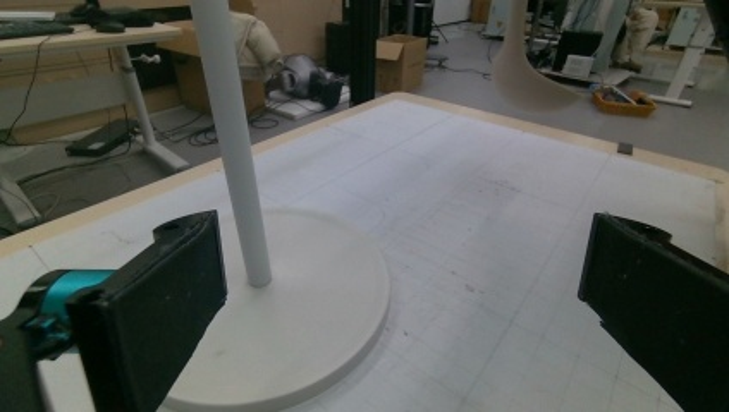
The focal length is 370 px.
excess range of the surface at (153,145) relative to the surface at (234,261): 1.525 m
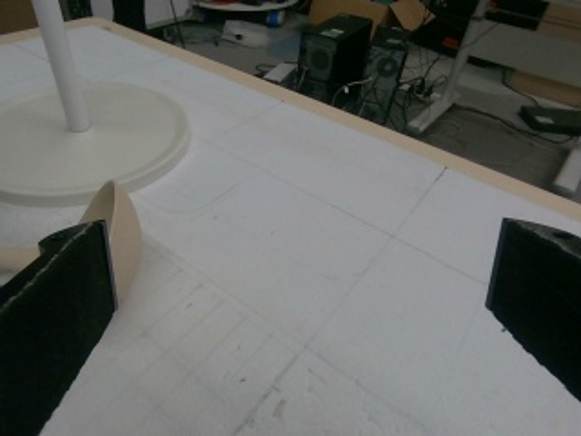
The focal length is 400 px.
excess range of the surface at (244,29) relative to the surface at (73,355): 2.601 m
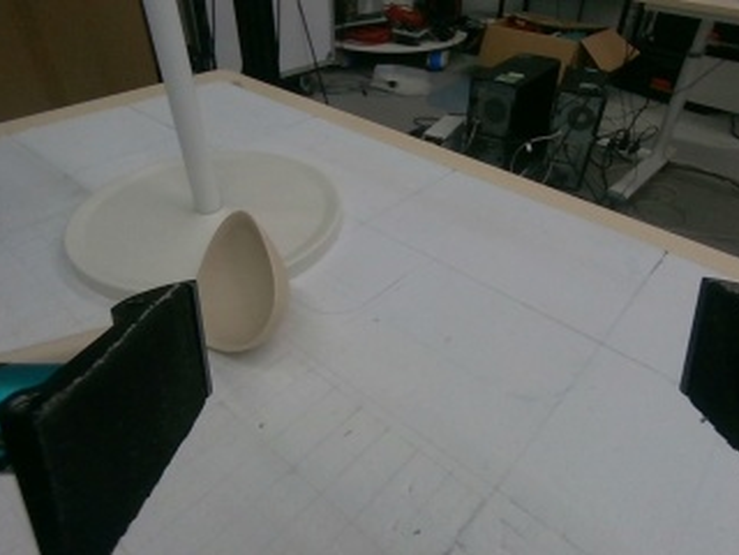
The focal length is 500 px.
excess range of the surface at (666,304) relative to the surface at (624,371): 0.045 m
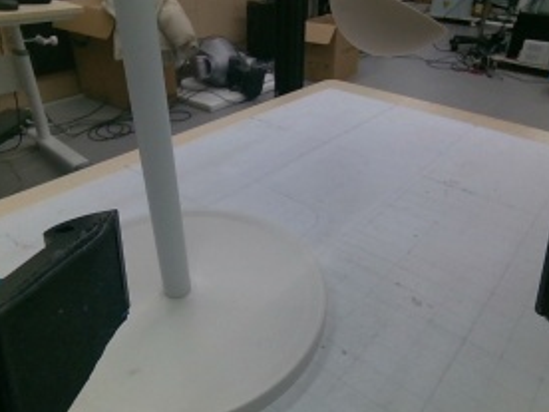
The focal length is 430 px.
excess range of the surface at (267,22) relative to the surface at (263,377): 2.608 m
